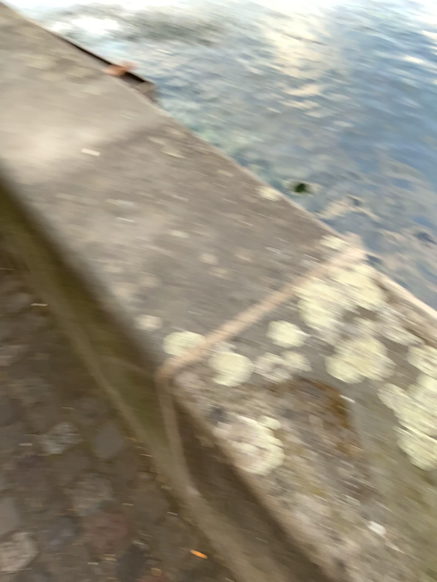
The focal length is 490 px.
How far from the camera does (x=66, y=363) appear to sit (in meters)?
1.57

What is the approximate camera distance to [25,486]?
4.32 feet

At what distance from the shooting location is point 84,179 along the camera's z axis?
1.07 metres

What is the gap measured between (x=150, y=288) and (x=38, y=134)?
625 mm

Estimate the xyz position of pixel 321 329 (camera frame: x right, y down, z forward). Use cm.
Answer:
(16, 6, 77)

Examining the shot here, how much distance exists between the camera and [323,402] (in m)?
0.69

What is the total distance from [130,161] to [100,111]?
0.26 meters

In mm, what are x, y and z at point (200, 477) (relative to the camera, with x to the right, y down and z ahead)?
(-35, 344, 892)

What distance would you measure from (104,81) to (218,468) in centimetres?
112

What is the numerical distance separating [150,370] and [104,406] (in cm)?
76

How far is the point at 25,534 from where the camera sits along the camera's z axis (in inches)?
48.4

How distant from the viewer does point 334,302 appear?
2.64ft

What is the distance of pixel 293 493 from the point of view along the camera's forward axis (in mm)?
602

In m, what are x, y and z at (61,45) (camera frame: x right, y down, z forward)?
(-0.50, -0.78, 1.55)

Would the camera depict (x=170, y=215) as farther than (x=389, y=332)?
Yes

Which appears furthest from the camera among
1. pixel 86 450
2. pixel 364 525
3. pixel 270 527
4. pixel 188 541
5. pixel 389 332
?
pixel 86 450

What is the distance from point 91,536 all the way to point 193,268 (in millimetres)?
787

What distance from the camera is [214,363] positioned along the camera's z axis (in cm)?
74

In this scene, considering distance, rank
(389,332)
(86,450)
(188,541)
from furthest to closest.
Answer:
(86,450), (188,541), (389,332)

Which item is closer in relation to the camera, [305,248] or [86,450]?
[305,248]

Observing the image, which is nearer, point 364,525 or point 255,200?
point 364,525

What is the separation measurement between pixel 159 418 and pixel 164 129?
0.70 metres

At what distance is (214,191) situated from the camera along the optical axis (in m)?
1.02
